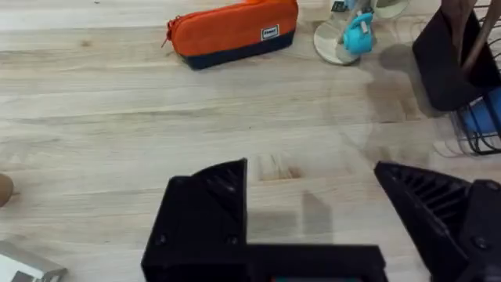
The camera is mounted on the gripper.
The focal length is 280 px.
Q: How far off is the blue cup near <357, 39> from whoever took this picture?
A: 19 inches.
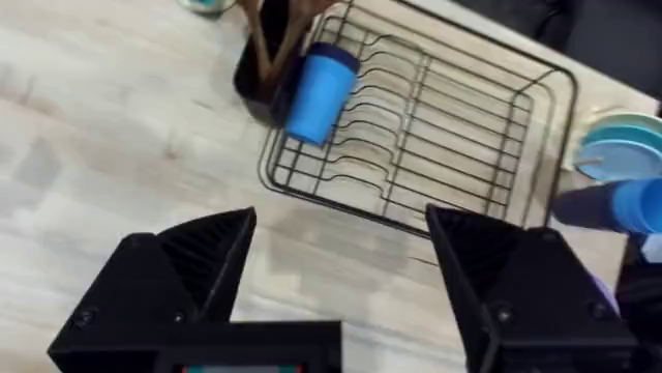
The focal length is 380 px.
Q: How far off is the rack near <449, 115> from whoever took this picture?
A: 24 inches.
